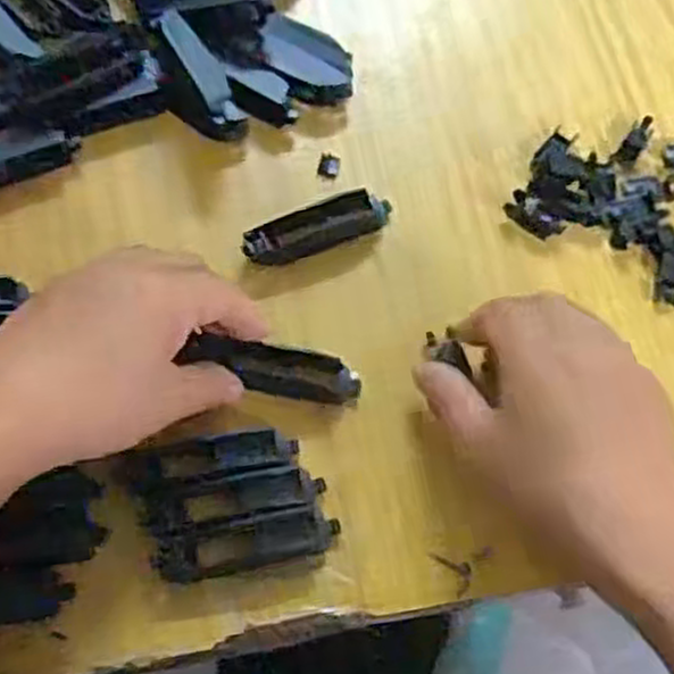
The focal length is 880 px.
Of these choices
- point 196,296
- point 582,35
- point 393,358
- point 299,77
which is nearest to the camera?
point 196,296

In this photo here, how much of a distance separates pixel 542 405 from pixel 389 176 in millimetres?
166

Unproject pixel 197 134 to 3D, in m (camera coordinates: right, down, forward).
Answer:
(-0.070, -0.101, 0.437)

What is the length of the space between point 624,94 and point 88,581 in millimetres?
367

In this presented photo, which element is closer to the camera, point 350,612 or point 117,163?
point 350,612

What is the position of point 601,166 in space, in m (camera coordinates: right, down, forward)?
(0.131, -0.085, 0.451)

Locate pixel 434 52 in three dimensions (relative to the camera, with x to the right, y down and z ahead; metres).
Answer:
(0.052, -0.153, 0.480)

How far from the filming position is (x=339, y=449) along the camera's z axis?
37.5 centimetres

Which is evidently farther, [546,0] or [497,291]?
[546,0]

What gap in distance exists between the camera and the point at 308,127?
1.468 ft

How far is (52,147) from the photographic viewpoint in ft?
1.381

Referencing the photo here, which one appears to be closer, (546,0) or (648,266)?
(648,266)

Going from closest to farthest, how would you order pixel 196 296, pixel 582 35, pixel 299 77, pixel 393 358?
pixel 196 296, pixel 393 358, pixel 299 77, pixel 582 35

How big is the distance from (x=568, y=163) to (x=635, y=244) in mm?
52

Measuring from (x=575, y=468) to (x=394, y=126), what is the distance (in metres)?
0.214

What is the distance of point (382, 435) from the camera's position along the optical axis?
38.2cm

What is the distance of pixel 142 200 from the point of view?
1.389ft

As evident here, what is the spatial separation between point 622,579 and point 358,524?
0.103 m

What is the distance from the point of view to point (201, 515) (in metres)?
0.355

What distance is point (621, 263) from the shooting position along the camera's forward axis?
0.435 metres

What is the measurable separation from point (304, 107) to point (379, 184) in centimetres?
5.8

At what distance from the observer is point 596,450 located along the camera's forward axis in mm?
319

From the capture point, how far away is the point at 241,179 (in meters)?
0.435
